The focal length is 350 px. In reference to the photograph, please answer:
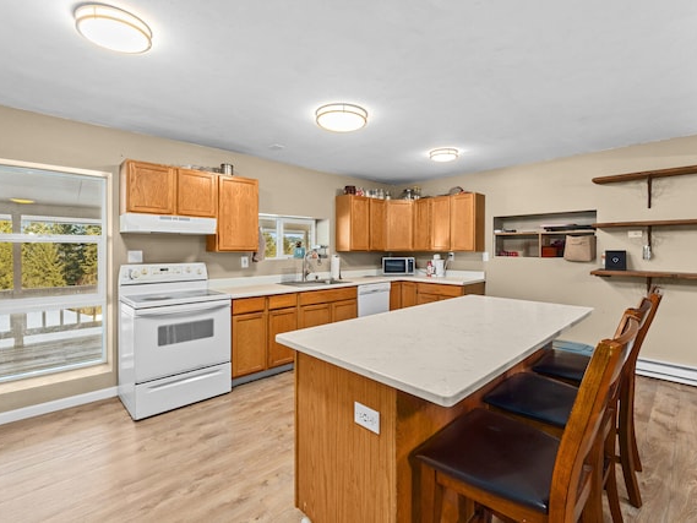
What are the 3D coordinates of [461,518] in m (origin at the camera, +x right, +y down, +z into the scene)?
(0.47, 1.07, 1.45)

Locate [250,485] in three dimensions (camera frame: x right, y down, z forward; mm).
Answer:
(-563, 1294, 2037)

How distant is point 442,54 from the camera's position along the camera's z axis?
2071 mm

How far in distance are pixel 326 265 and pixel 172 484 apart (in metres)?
3.37

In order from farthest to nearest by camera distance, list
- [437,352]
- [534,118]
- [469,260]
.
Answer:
[469,260]
[534,118]
[437,352]

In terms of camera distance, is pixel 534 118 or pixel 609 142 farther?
pixel 609 142

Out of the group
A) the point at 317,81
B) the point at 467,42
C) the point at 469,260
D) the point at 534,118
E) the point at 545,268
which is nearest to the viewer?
the point at 467,42

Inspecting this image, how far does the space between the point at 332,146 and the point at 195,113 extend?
4.66 feet

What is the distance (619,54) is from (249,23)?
2.12 metres

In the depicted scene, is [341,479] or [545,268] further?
[545,268]

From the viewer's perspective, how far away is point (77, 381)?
310 centimetres

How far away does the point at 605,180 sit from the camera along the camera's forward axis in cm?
379

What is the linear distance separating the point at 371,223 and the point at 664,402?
377 centimetres

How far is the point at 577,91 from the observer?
2.50m

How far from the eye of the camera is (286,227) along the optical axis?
4.81 meters

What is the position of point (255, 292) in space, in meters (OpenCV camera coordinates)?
(-0.95, 0.32, 3.64)

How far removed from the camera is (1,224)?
2897 millimetres

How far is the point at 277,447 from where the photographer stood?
7.92 feet

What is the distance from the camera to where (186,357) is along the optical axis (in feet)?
10.1

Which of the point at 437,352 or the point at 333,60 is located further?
the point at 333,60

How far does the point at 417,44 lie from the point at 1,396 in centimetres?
392

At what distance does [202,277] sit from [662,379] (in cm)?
491

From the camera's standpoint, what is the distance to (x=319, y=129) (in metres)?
3.33
